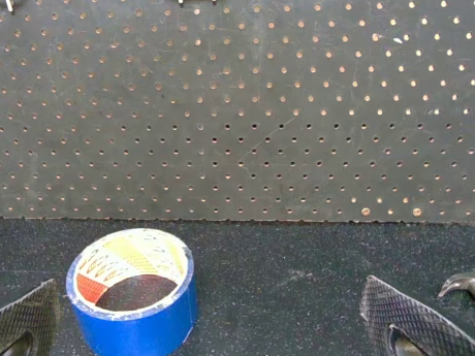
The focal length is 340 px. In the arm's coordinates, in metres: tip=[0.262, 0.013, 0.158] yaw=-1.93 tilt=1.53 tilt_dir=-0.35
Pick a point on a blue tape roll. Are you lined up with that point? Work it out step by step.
Blue tape roll: pixel (132, 293)
Going straight down, the gripper lands: below the image
Error right in the image ≈ -0.074 m
Error up in the image ≈ 0.127 m
Image right, in the arm's axes = (cos(yaw), sin(yaw)) = (cos(-1.93), sin(-1.93)) = (-0.352, -0.936)
Image up, in the arm's axes = (-sin(yaw), cos(yaw)) = (0.936, -0.352)
Move = error right × image right + error up × image up = -0.074 × (-0.352, -0.936) + 0.127 × (0.936, -0.352) = (0.145, 0.025) m
Target = tip + move = (0.262, 0.013) + (0.145, 0.025) = (0.407, 0.038) m
Distance to move = √(0.145² + 0.025²) = 0.147 m
Lined up (within 0.02 m)? 0.147 ≥ 0.02, so no
